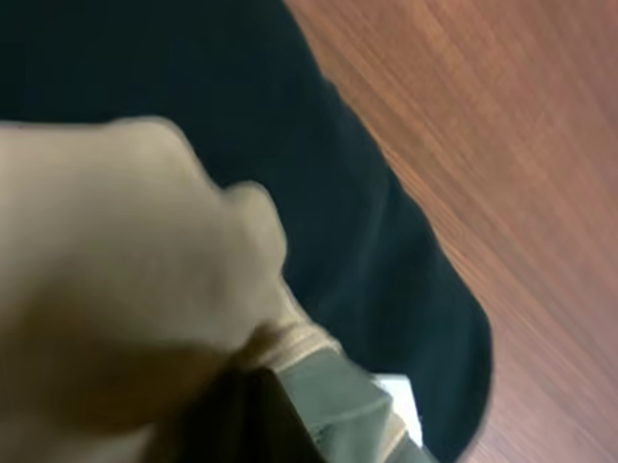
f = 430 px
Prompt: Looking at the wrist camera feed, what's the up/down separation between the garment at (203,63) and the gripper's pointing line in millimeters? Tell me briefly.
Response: 62 millimetres up.

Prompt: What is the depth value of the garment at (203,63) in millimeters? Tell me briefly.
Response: The depth is 142 millimetres.

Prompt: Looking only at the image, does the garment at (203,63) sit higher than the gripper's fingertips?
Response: Yes.

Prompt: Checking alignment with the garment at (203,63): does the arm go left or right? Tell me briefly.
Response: Left!

